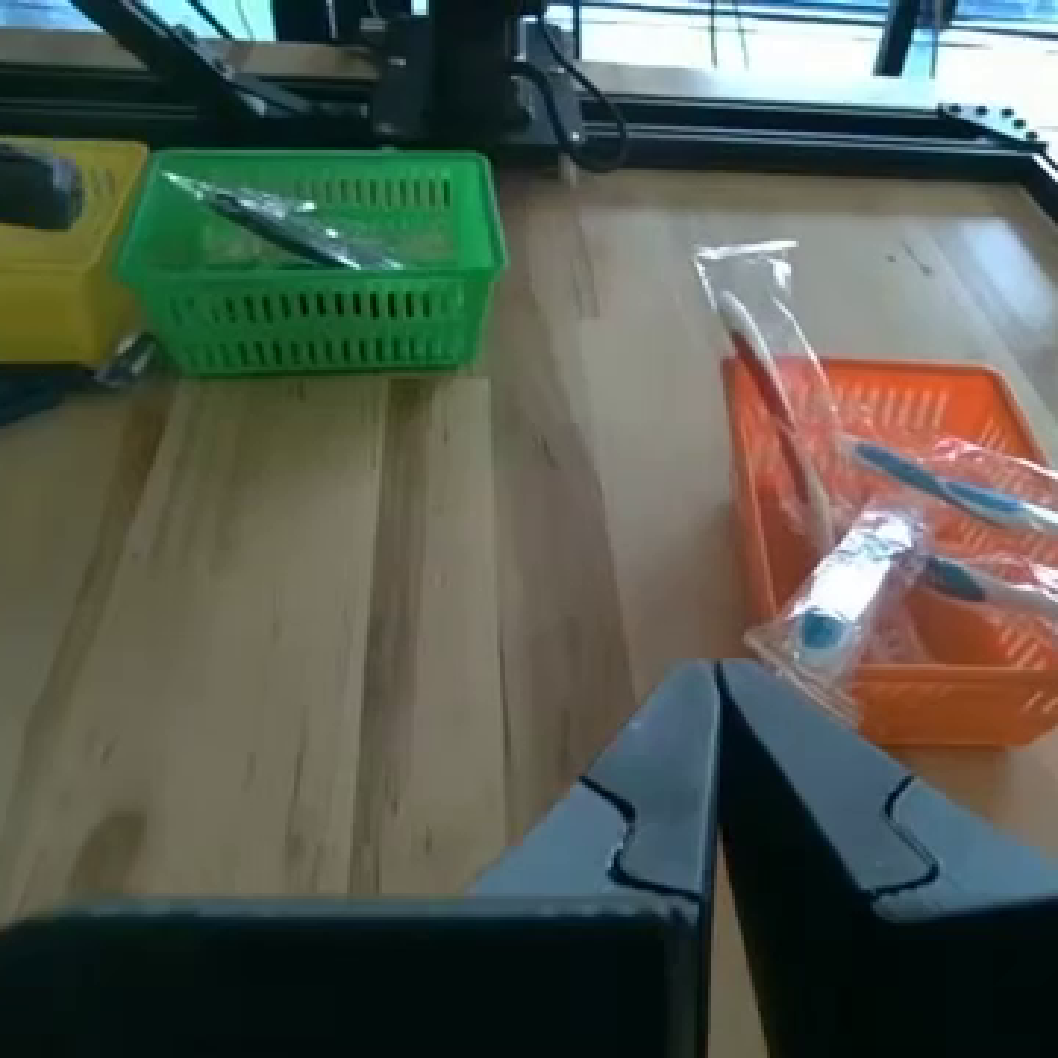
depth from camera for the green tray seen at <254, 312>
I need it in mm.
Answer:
387
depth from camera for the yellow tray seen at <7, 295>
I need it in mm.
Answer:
368
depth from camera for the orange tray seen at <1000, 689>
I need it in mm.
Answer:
276
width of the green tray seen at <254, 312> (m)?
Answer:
0.149
